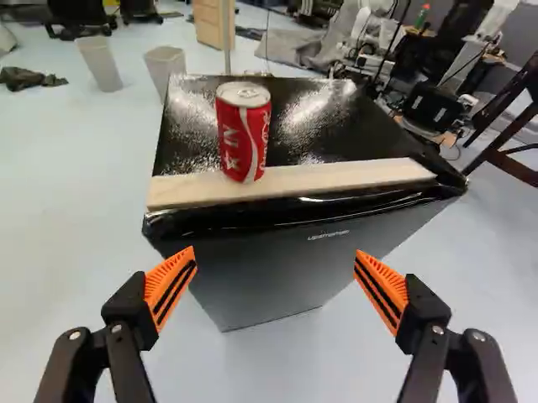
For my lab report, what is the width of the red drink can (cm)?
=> 5.6
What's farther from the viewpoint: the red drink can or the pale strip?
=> pale strip
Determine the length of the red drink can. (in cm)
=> 11.4
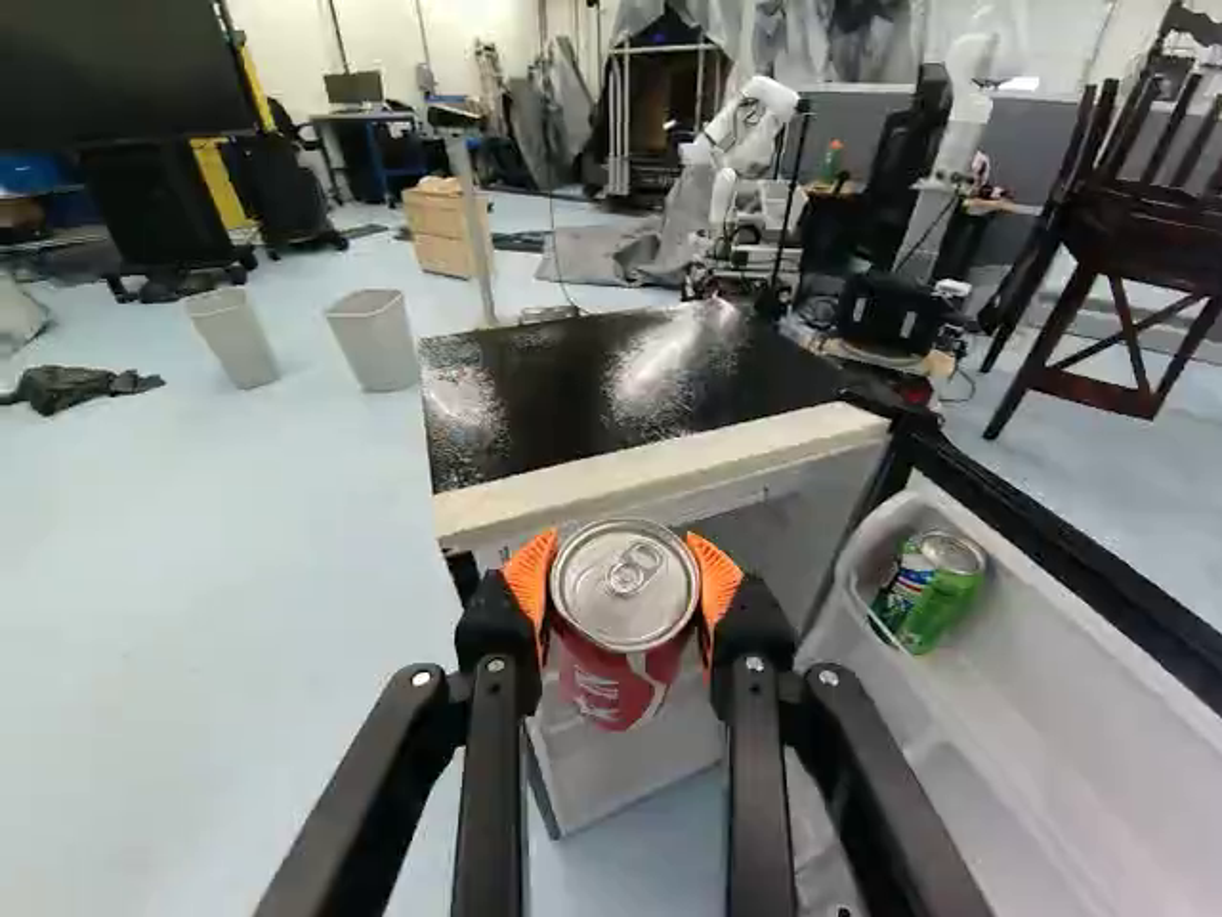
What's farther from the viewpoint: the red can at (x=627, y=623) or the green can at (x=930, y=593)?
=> green can
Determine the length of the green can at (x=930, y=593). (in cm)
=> 12.2
